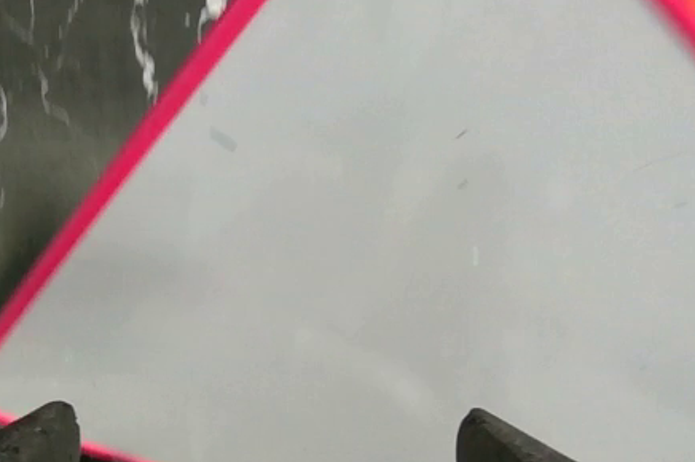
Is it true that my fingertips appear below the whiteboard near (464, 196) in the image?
Yes
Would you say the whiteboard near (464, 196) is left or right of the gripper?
Right
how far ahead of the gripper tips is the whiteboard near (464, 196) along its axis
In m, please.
Roughly 0.074m
